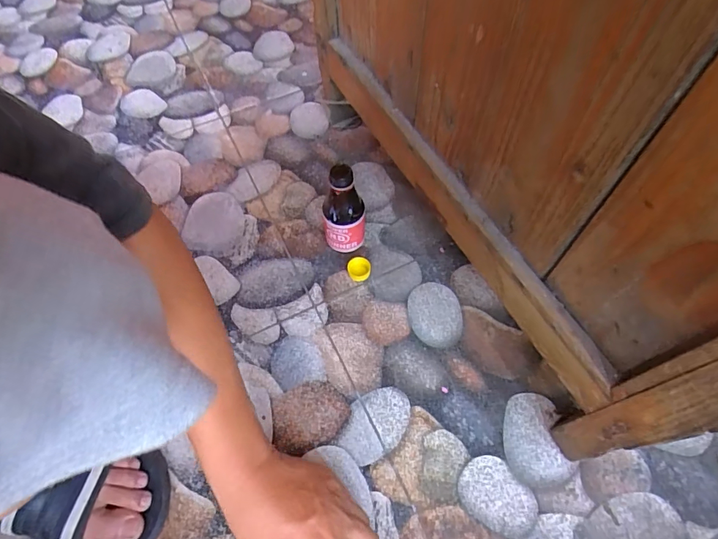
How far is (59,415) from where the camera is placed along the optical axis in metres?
0.155

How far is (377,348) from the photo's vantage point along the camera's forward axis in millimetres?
507

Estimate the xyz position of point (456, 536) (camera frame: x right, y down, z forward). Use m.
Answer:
(0.096, 0.262, 0.409)

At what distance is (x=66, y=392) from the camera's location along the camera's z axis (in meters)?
0.151

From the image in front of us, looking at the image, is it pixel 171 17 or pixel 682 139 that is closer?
pixel 682 139

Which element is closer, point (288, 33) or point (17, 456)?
point (17, 456)

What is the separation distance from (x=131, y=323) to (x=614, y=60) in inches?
10.98

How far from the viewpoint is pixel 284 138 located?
0.722 m

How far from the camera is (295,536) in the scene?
32.1 cm

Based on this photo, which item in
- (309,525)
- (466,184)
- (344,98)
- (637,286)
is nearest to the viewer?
(637,286)

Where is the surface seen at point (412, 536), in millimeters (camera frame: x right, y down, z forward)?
(53, 262, 410)

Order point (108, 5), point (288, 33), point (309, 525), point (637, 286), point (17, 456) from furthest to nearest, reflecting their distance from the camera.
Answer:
point (108, 5) → point (288, 33) → point (309, 525) → point (637, 286) → point (17, 456)

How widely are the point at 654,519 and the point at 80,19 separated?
4.711 feet

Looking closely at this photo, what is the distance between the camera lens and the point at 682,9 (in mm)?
188

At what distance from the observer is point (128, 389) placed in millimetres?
163

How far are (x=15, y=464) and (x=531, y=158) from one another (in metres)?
0.348

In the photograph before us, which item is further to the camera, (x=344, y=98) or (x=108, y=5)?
(x=108, y=5)

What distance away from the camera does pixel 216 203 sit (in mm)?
638

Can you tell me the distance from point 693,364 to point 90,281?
31.5 cm

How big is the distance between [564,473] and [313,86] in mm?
722

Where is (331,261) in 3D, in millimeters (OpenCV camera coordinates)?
(-38, -11, 574)

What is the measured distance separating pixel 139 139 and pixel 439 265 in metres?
0.564

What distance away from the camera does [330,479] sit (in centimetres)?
36.7
